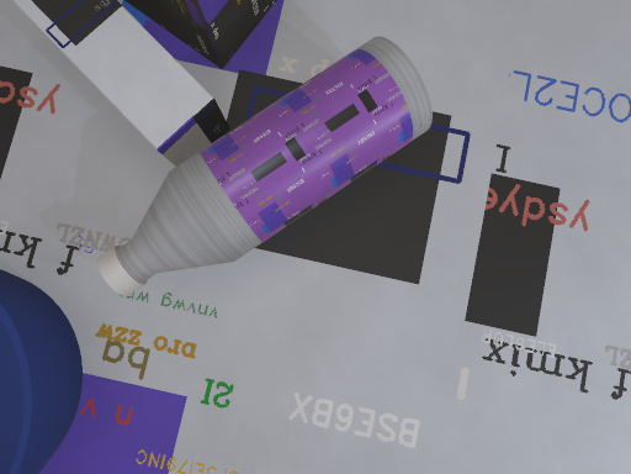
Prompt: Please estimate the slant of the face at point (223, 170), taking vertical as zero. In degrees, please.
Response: approx. 79°

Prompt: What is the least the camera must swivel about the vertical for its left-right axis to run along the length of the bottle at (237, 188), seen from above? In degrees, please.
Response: approx. 35°

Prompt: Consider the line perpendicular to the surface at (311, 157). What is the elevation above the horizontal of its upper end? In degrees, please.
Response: approx. 65°

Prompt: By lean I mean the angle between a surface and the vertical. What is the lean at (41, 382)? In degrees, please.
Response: approx. 4°

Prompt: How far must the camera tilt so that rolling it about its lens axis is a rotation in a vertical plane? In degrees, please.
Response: approx. 84°

